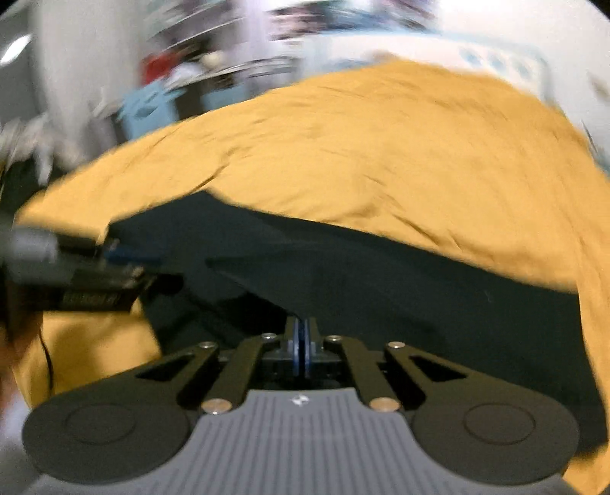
depth reading for the spot at pixel (516,236)	0.3m.
the spot at pixel (246,45) distance from lens	1.8m.
the spot at pixel (98,99) camera distance	1.9m.
